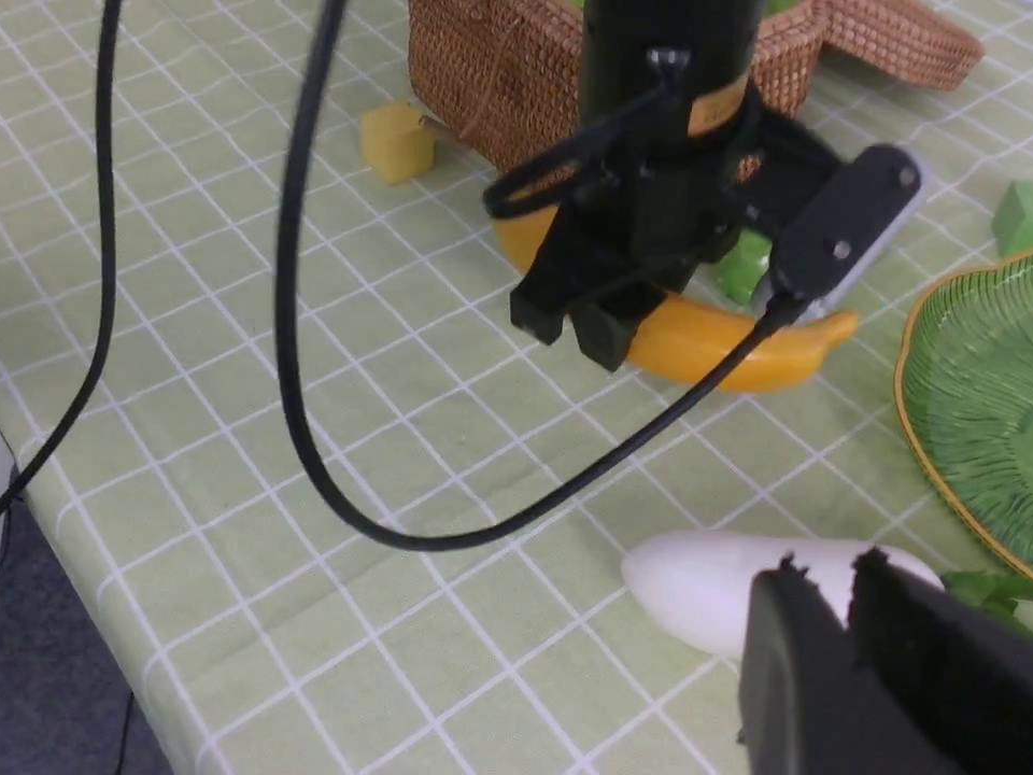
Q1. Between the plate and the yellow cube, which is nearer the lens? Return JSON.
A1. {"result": "plate"}

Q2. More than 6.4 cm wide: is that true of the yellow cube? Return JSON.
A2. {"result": false}

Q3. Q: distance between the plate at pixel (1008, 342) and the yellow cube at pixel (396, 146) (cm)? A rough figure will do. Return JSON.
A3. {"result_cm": 38}

